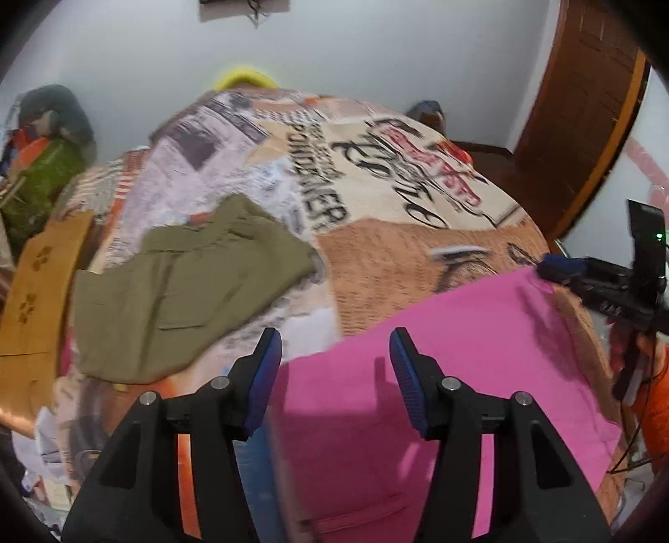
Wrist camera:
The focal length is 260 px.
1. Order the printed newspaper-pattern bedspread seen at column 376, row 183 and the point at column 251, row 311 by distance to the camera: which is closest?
point at column 251, row 311
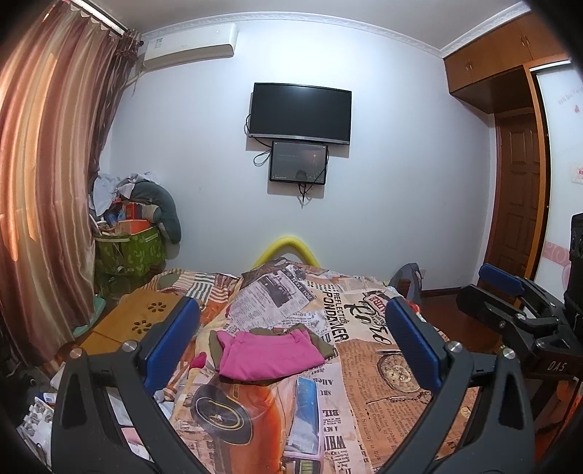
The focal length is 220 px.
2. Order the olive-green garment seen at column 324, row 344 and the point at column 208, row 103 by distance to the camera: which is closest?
olive-green garment seen at column 324, row 344
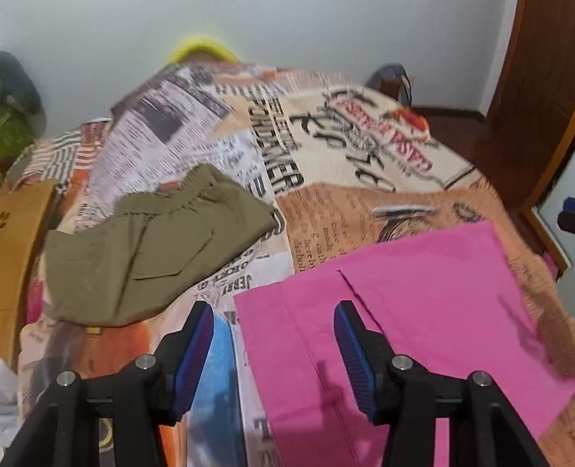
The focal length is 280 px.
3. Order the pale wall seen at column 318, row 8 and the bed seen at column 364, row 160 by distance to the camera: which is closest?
bed
